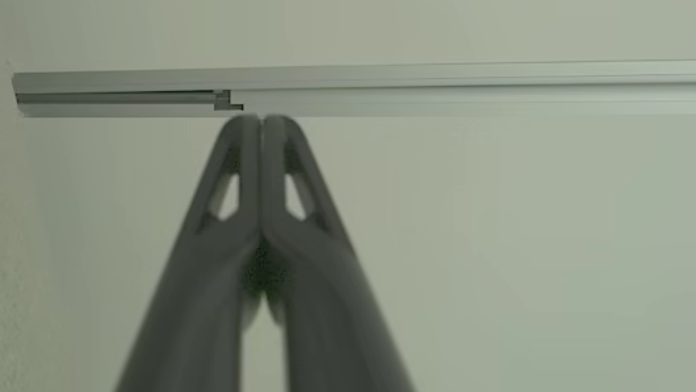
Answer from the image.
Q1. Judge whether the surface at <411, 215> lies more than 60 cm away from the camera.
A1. yes

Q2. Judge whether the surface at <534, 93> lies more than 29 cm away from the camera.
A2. yes

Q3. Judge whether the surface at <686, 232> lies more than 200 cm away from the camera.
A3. no

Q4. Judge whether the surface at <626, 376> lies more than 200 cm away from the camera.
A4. no

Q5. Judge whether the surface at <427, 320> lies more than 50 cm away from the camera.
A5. yes

